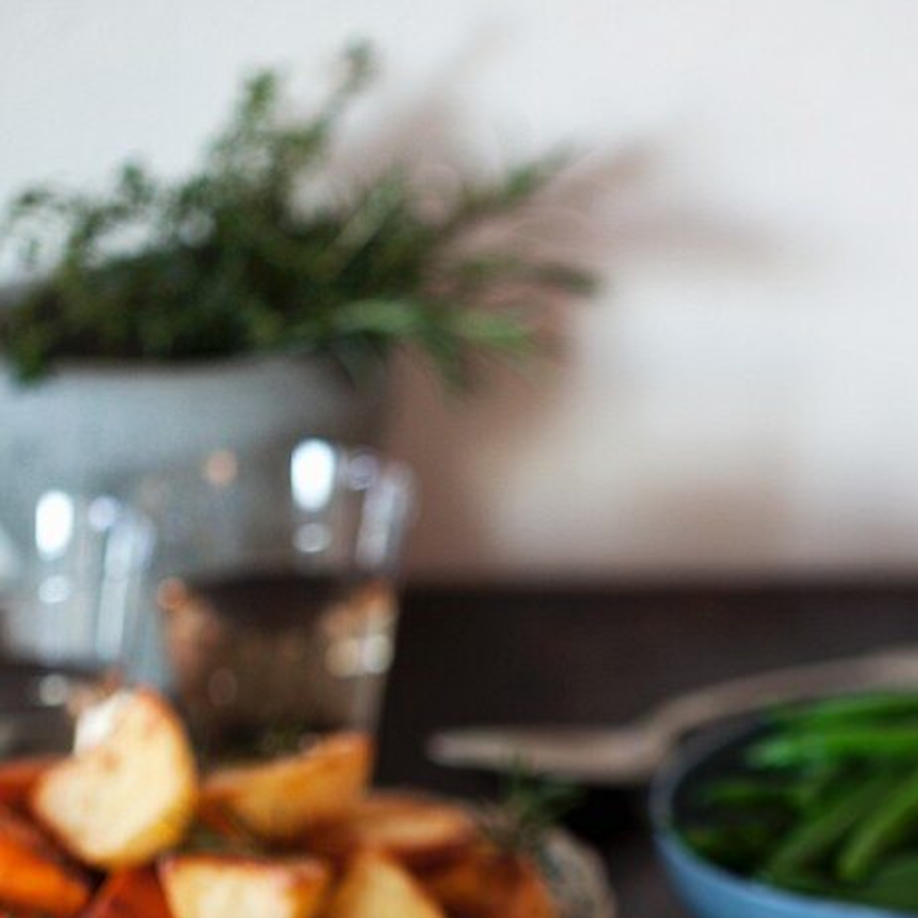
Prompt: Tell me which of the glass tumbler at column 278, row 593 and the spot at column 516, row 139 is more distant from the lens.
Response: spot at column 516, row 139

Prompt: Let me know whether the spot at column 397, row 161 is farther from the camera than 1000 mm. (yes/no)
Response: Yes

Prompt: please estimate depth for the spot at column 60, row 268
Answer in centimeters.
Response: 134.6

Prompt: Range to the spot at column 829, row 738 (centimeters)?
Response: 120.8

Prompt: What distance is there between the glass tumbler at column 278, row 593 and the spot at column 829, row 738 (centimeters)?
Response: 20.7

